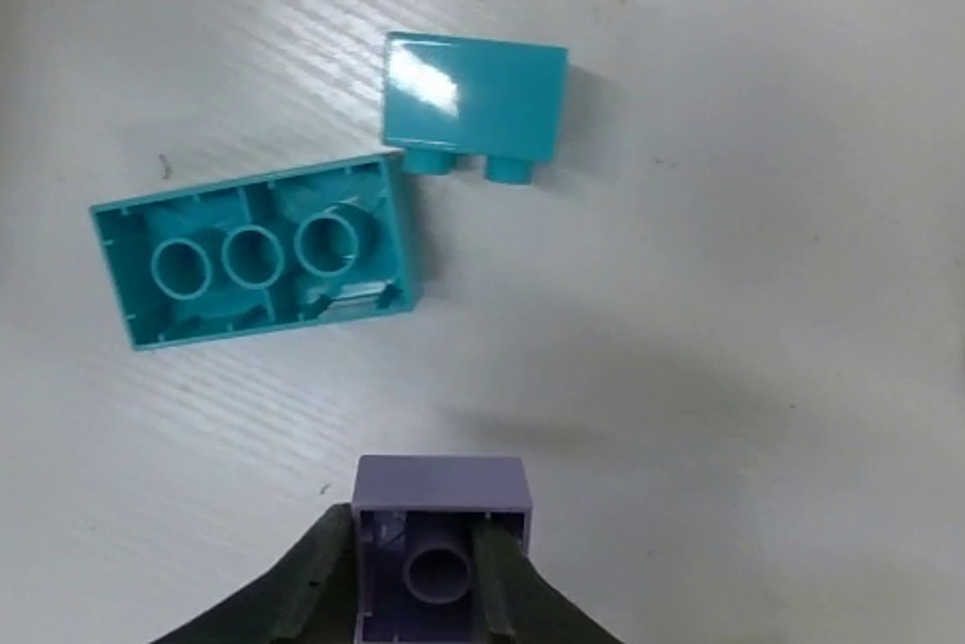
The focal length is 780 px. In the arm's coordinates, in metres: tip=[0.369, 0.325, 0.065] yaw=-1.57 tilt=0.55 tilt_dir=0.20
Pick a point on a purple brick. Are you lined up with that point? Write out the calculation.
Purple brick: pixel (416, 505)
Going straight down, the gripper lands at: (414, 525)
Error right in the picture: about 0.002 m
Error up in the picture: about 0.009 m
Picture right, in the arm's axes = (cos(yaw), sin(yaw)) = (cos(-1.57), sin(-1.57)) = (0.001, -1.000)
Picture up, in the arm's axes = (-sin(yaw), cos(yaw)) = (1.000, 0.001)
Move = error right * picture right + error up * picture up = 0.002 * (0.001, -1.000) + 0.009 * (1.000, 0.001) = (0.009, -0.002) m
Goal = tip + move = (0.369, 0.325) + (0.009, -0.002) = (0.378, 0.323) m
Length of the move = sqrt(0.009^2 + (-0.002)^2) = 0.009 m
Lined up (within 0.02 m)? 0.009 < 0.02, so yes
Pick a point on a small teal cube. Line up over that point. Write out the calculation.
Small teal cube: pixel (459, 95)
Going straight down, the gripper lands at: (414, 525)
Error right in the picture: about 0.007 m
Error up in the picture: about 0.077 m
Picture right, in the arm's axes = (cos(yaw), sin(yaw)) = (cos(-1.57), sin(-1.57)) = (0.001, -1.000)
Picture up, in the arm's axes = (-sin(yaw), cos(yaw)) = (1.000, 0.001)
Move = error right * picture right + error up * picture up = 0.007 * (0.001, -1.000) + 0.077 * (1.000, 0.001) = (0.077, -0.007) m
Goal = tip + move = (0.369, 0.325) + (0.077, -0.007) = (0.446, 0.318) m
Length of the move = sqrt(0.077^2 + (-0.007)^2) = 0.077 m
Already lined up (within 0.02 m)? 0.077 >= 0.02, so no
